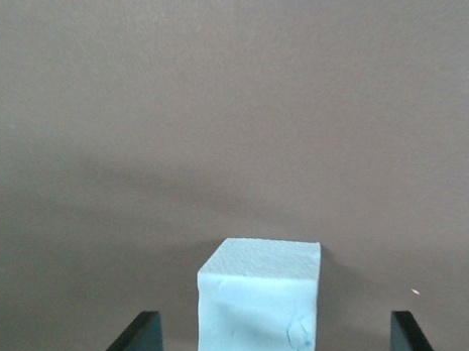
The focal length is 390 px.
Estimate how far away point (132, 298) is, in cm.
25.4
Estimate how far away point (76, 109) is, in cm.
23.8
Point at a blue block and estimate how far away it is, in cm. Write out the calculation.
Pixel: (256, 283)
Edge pixels: (198, 313), (316, 320)
Span in pixels = √((316 - 198)² + (320 - 313)²) = 118 px
Actual span ≈ 5.5 cm
Depth = focal length × actual span / span in pixels = 390 × 5.5 / 118 = 18.2 cm
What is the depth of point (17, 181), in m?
0.247
